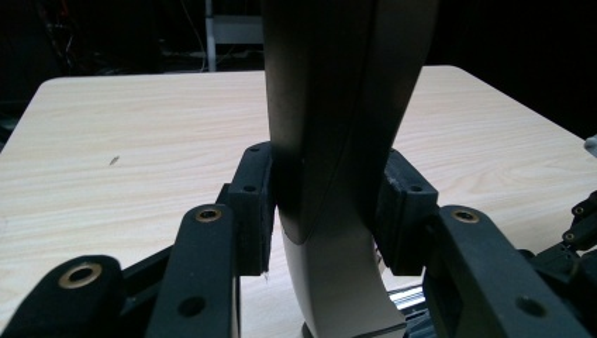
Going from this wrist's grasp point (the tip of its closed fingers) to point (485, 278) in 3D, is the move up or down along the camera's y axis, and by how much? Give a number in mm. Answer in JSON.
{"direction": "down", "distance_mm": 18}

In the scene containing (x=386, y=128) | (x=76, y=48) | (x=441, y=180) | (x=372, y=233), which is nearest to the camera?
(x=386, y=128)

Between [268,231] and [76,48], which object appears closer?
[268,231]

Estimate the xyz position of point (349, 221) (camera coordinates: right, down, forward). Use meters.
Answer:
(0.015, 0.015, 0.088)

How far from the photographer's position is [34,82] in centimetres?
122.4

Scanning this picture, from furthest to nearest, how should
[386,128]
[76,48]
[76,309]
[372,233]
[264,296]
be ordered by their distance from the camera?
[76,48], [264,296], [372,233], [386,128], [76,309]

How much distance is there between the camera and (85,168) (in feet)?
1.065

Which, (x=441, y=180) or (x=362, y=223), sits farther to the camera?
(x=441, y=180)

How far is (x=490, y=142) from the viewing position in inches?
18.15

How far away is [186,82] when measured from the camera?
19.54 inches

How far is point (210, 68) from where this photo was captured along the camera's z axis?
171.5 cm

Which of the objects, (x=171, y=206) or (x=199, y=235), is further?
(x=171, y=206)

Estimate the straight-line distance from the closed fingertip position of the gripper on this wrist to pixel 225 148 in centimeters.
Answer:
28.6

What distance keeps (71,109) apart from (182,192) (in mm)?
228

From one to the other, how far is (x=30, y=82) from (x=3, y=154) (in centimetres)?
121.2

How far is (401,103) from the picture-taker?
6.9 centimetres

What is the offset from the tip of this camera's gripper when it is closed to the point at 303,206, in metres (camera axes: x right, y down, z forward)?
(-0.008, 0.008, -0.028)

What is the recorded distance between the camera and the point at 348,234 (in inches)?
3.56

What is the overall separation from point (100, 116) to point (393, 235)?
0.434 meters

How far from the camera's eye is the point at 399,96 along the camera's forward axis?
0.068 metres

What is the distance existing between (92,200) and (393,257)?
30.7 centimetres

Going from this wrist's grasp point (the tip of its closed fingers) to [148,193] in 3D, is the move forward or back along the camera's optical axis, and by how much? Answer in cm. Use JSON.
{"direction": "forward", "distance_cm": 19.7}

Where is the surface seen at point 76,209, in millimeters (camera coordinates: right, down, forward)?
(-208, 37, 284)

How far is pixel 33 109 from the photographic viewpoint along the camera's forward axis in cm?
39.4

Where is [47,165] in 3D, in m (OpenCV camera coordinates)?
(-0.267, -0.004, 0.322)

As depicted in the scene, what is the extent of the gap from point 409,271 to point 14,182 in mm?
378

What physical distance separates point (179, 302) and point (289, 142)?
43 millimetres
